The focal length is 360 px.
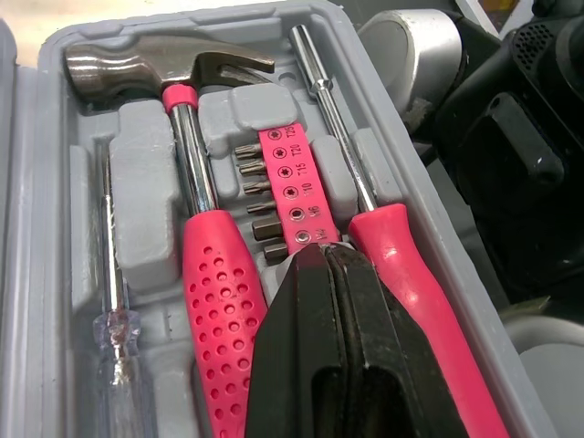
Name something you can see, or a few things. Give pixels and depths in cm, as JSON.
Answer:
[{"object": "pink plastic bit strip", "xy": [286, 188], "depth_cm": 10.9}]

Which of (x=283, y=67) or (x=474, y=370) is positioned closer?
(x=474, y=370)

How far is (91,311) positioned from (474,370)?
0.324 ft

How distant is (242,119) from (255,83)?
0.02 meters

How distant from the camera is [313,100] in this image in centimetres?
13.5

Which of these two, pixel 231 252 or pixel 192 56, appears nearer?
pixel 231 252

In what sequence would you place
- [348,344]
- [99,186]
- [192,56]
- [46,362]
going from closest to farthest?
[348,344] < [46,362] < [99,186] < [192,56]

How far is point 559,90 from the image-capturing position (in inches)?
4.63

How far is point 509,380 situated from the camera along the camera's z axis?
91 mm

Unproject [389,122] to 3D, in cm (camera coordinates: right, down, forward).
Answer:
(3.2, -3.2, 12.3)

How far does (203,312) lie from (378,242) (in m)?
0.05

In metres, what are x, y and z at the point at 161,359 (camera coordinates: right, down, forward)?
(-0.034, 0.036, 0.092)

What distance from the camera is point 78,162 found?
10.5 centimetres

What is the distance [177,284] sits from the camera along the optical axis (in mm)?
101

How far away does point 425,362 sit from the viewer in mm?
59

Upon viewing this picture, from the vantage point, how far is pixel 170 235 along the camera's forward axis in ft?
0.33

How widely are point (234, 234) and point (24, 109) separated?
0.08 m

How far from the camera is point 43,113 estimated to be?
109mm
